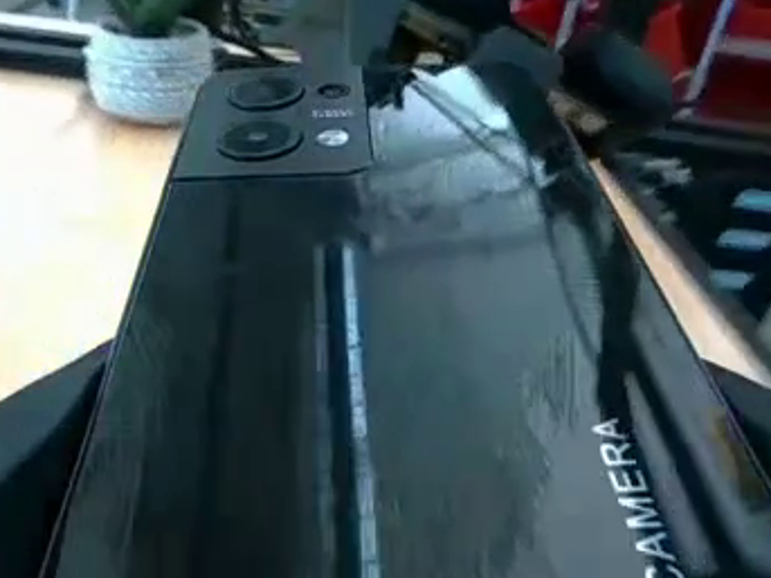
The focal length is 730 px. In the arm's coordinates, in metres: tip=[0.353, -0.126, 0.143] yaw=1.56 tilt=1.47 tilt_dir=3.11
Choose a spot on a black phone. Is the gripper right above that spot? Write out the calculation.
Black phone: at (378, 372)
Going straight down, the gripper lands at: (386, 371)
Error right in the picture ≈ -0.004 m
Error up in the picture ≈ -0.011 m
Picture right, in the arm's axes = (cos(yaw), sin(yaw)) = (cos(1.56), sin(1.56)) = (0.011, 1.000)
Picture up, in the arm's axes = (-sin(yaw), cos(yaw)) = (-1.000, 0.011)
Move = error right * picture right + error up * picture up = -0.004 * (0.011, 1.000) + (-0.011) * (-1.000, 0.011) = (0.011, -0.004) m
New position = tip + move = (0.353, -0.126) + (0.011, -0.004) = (0.364, -0.130) m
Distance to move = sqrt(0.011^2 + (-0.004)^2) = 0.012 m
Lined up (within 0.02 m)? 0.012 < 0.02, so yes
